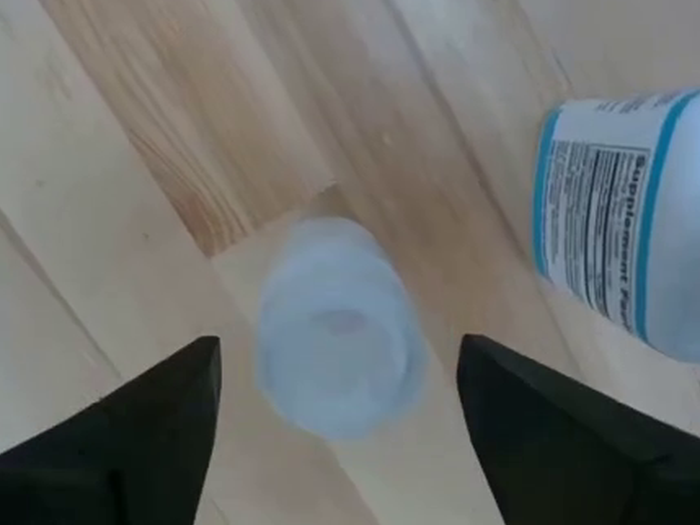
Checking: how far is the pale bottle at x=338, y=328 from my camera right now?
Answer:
Its depth is about 0.104 m.
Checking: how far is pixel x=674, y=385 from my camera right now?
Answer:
Its depth is about 0.172 m.
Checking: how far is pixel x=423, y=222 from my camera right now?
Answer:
Its depth is about 0.153 m.
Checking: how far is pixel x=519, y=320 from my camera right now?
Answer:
Its depth is about 0.163 m.
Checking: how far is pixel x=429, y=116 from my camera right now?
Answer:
Its depth is about 0.146 m.
